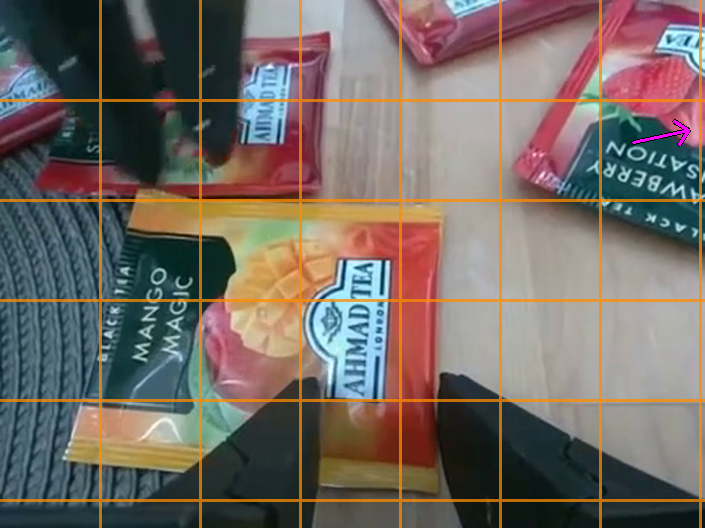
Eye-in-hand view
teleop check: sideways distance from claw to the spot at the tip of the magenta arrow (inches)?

Right: 3.0 inches

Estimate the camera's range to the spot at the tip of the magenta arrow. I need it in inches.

Roughly 4.8 inches

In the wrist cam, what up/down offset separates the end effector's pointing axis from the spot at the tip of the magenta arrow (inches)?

Up: 2.0 inches

